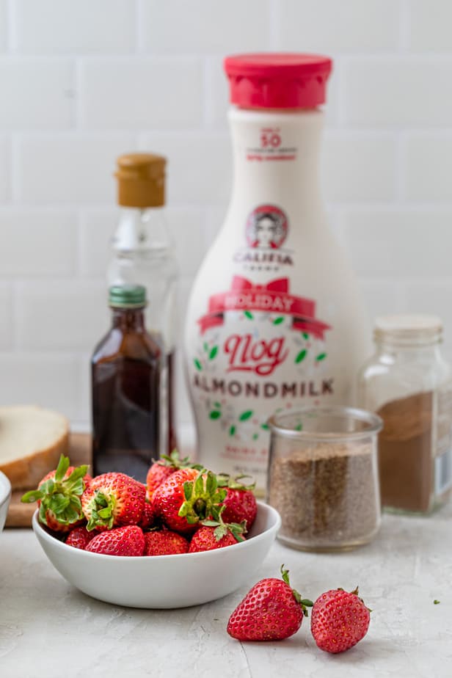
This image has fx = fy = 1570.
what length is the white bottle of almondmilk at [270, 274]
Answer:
about 27.2 cm
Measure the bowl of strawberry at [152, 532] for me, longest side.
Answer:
about 12.8 cm
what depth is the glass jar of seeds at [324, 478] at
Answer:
about 92.0 cm
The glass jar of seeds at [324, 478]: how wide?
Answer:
about 6.5 cm
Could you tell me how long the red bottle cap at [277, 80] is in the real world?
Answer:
about 5.9 cm
